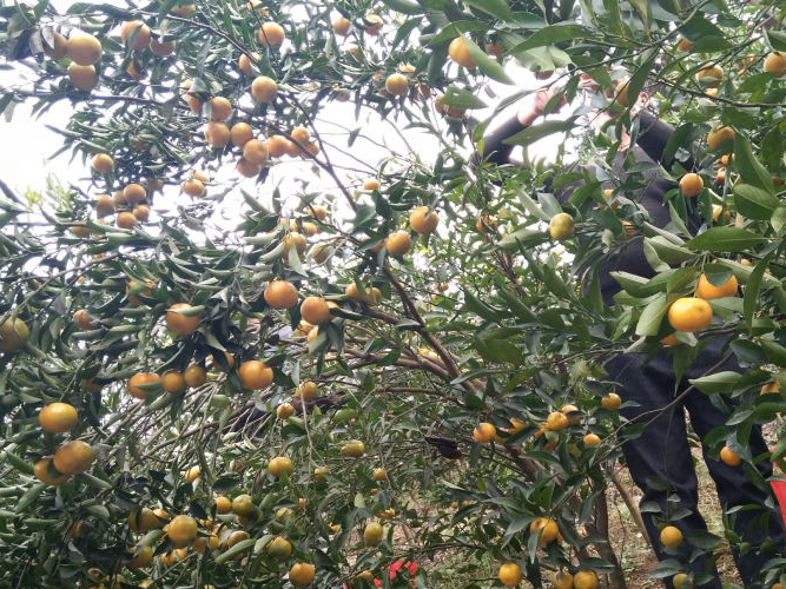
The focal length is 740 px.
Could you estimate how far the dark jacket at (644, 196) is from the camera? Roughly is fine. About 204 cm from the camera.
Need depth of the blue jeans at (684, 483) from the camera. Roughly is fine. I'd say 187 cm.
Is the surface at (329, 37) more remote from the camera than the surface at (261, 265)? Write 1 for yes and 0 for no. 1
